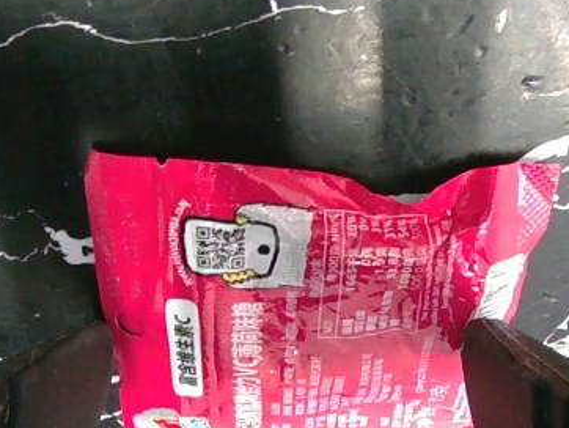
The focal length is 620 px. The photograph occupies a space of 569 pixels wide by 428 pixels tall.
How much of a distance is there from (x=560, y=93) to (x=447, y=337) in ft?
0.200

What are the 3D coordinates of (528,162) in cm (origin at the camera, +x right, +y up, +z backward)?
(5.4, 1.1, -13.3)

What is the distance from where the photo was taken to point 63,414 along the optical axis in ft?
0.391

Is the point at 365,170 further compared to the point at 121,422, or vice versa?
the point at 121,422

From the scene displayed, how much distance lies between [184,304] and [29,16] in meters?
0.065

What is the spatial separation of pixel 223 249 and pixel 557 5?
0.083 m

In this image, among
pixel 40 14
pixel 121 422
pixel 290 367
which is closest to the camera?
pixel 40 14

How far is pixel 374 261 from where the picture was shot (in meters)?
0.136

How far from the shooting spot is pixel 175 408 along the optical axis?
0.504 ft

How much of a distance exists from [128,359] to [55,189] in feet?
0.145

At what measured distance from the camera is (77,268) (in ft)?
0.472

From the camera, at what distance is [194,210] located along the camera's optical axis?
13.0 cm

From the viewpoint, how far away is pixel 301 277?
0.137 metres

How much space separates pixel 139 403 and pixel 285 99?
0.276 ft

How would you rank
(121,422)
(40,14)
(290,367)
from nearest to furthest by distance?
(40,14)
(290,367)
(121,422)

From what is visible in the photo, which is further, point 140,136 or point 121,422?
point 121,422

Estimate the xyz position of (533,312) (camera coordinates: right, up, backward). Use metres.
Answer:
(0.066, -0.026, -0.158)

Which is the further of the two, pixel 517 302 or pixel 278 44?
pixel 517 302

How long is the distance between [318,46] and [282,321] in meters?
0.061

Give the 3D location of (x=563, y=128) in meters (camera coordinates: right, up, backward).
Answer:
(0.061, 0.019, -0.132)

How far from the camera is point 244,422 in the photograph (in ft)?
0.512

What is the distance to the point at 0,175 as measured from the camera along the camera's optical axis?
0.131 meters

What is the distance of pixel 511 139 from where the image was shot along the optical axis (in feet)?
0.437
